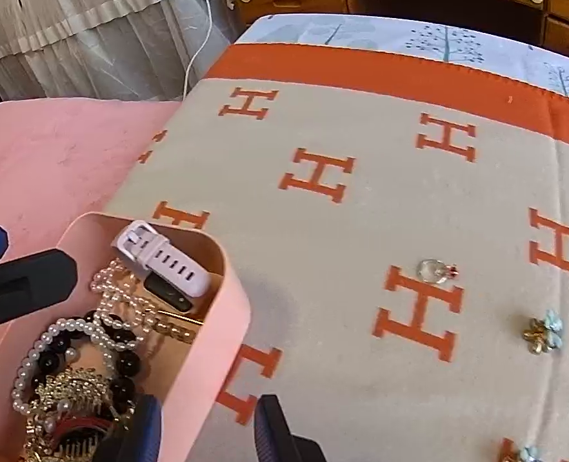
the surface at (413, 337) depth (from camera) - 7.8 in
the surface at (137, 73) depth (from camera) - 52.0 in
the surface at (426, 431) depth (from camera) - 6.6 in
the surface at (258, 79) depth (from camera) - 14.7 in
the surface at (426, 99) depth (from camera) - 12.4 in
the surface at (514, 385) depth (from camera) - 6.7 in
